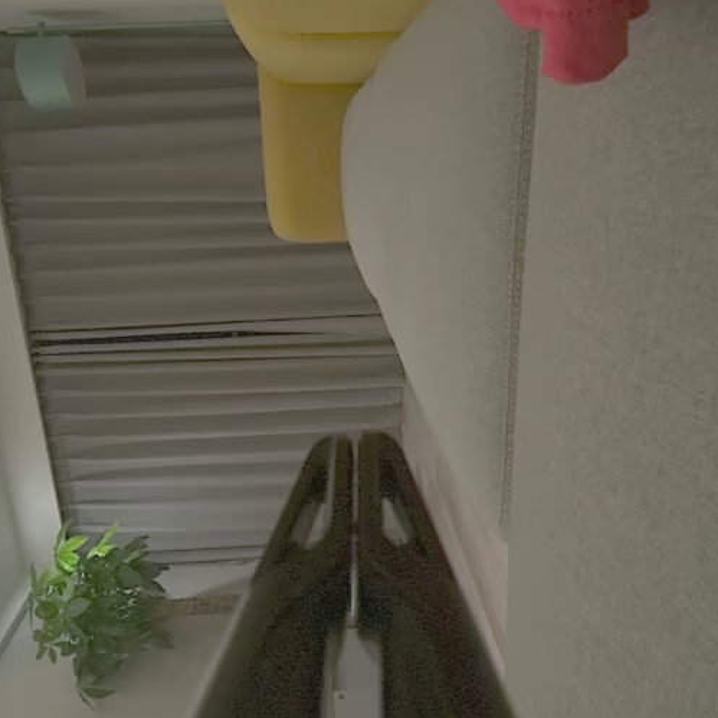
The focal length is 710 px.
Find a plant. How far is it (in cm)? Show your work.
Pixel: (94, 596)
Edge pixels: (30, 623), (160, 605)
Size in the image = sqrt((160 - 30)^2 + (623 - 605)^2) = 131 px
True size ≈ 62.6 cm
Depth = focal length * true size / size in the image = 710 * 62.6 / 131 = 339.3 cm
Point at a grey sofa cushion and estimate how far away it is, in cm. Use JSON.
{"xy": [439, 117], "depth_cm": 67.6}
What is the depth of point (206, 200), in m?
3.66
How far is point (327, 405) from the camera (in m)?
4.07
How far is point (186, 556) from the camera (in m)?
4.39
